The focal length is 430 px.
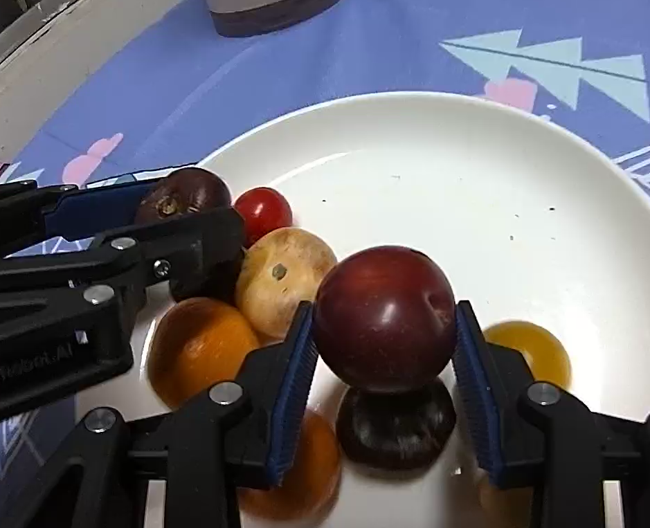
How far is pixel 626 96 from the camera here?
216mm

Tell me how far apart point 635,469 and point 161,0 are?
159.9 cm

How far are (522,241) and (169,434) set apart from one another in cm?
16.1

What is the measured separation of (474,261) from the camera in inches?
7.10

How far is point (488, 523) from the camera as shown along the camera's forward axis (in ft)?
0.402

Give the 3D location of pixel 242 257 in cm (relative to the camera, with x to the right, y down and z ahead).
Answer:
(-3.5, -0.2, 17.8)

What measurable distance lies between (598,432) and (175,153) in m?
0.309

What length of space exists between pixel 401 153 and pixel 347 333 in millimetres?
139

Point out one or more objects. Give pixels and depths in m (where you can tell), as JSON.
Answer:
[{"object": "plate", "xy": [527, 167], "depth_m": 0.183}, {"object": "tomato", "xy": [263, 211], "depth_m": 0.192}, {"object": "mangosteen", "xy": [184, 192], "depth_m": 0.151}, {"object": "small yellow fruit", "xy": [531, 347]}, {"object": "tan round fruit", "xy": [282, 282], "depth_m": 0.164}, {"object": "plum", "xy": [385, 317], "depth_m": 0.099}]

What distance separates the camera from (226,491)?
60 mm

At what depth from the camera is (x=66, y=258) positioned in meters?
0.090

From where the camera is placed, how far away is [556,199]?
6.85 inches

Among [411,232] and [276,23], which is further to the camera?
[276,23]

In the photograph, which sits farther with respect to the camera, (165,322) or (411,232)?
(411,232)

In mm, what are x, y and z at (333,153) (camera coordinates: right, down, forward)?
(4, -59, 224)

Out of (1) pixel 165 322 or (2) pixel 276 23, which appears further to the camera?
(2) pixel 276 23

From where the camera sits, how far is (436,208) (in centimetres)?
20.0

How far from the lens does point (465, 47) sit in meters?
0.283
